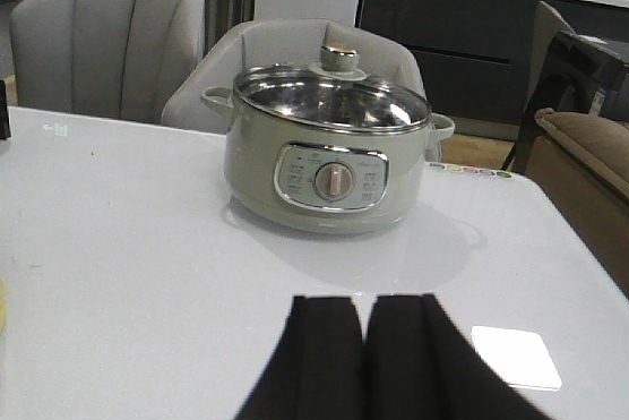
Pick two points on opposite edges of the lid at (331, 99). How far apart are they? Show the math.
Real size: about 23.0 cm
Edge pixels: (234, 92), (428, 107)
Size in pixels = sqrt((428 - 234)^2 + (107 - 92)^2) = 195 px
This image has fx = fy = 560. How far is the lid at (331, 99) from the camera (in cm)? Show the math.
Distance from the camera = focal length * real size / size in pixels = 560 * 23.0 / 195 = 66.1 cm
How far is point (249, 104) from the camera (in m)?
0.596
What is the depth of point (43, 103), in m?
1.430
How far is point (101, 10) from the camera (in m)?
1.419
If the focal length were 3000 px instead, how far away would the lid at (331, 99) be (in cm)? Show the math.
Distance from the camera = focal length * real size / size in pixels = 3000 * 23.0 / 195 = 353.8 cm
